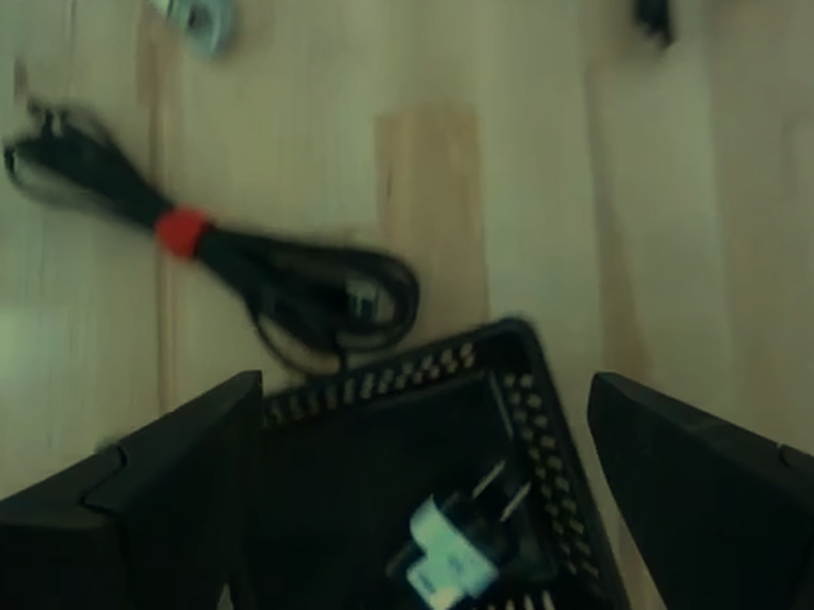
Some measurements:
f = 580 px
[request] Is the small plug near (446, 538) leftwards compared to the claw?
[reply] No
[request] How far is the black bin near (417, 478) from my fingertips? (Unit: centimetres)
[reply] Roughly 13 cm
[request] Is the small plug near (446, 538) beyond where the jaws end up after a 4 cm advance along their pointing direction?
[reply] Yes
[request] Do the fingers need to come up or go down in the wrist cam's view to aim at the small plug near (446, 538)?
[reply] Down
